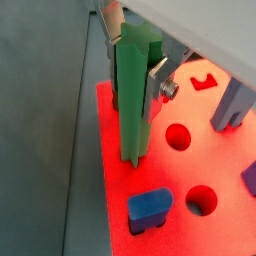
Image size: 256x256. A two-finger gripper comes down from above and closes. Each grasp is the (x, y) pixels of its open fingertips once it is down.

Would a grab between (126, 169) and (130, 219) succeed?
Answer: No

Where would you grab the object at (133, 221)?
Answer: [[142, 190], [153, 242]]

